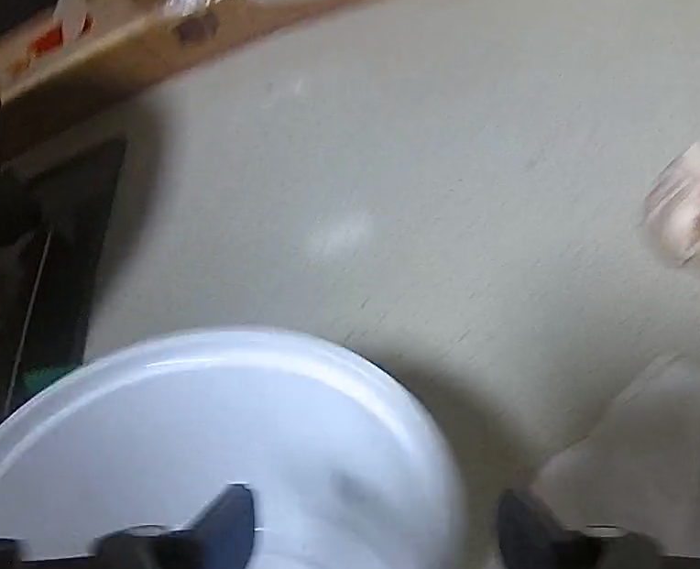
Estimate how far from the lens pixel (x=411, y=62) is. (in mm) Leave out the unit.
437

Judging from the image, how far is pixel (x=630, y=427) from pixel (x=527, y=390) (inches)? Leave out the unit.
1.7

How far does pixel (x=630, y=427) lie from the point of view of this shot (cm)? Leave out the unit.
22.0

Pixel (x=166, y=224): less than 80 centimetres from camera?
Yes.

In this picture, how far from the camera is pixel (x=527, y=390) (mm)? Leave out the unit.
245

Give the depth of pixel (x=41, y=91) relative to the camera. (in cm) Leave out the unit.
53.9

